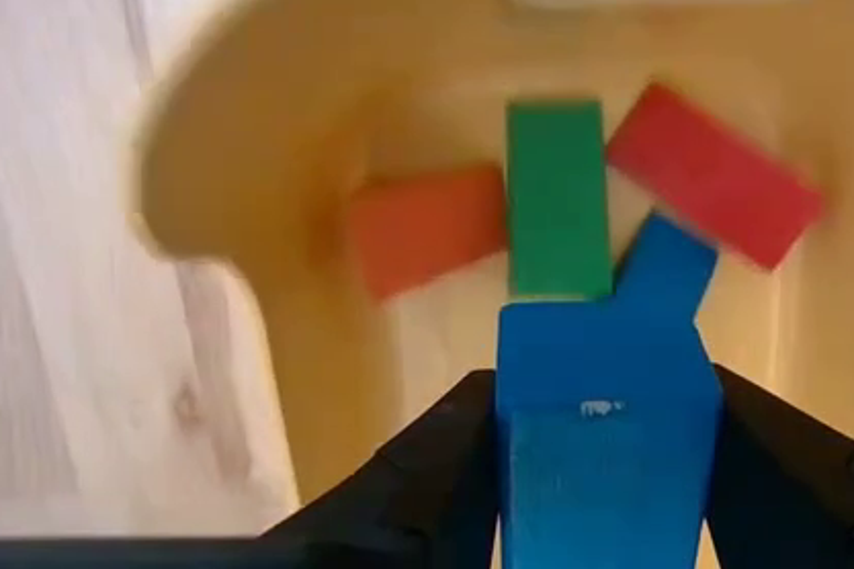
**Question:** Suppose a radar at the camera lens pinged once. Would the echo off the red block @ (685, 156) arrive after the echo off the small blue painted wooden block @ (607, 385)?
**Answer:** yes

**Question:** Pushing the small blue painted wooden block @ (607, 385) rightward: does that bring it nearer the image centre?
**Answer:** no

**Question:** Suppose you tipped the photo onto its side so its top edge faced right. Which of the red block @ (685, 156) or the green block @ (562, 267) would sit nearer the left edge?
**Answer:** the green block

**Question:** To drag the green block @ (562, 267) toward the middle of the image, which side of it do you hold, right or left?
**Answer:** left

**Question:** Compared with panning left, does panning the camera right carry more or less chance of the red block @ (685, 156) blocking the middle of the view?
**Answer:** more

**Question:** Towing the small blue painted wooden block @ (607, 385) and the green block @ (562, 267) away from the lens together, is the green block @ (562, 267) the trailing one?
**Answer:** no

